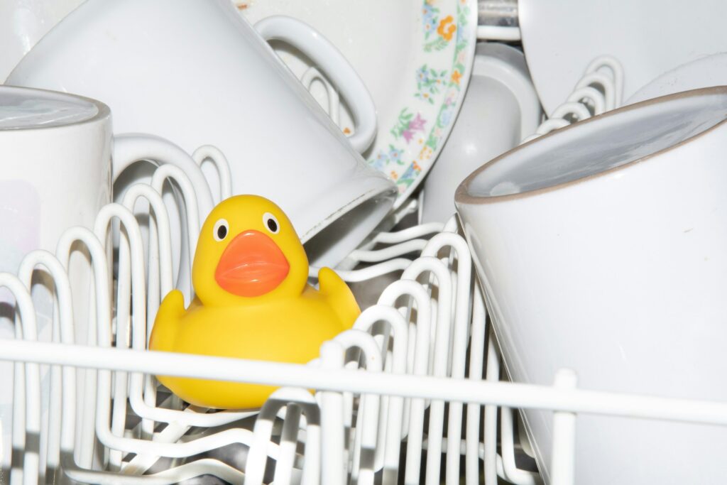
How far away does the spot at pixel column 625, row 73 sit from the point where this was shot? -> 0.54 m.
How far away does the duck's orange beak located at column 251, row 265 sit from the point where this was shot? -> 0.41 m.
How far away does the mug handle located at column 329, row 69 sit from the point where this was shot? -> 0.51 m.
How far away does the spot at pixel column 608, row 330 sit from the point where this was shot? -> 0.36 m.
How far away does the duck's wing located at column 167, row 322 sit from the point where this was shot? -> 0.43 m.
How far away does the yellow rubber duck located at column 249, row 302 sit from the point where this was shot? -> 0.42 m.
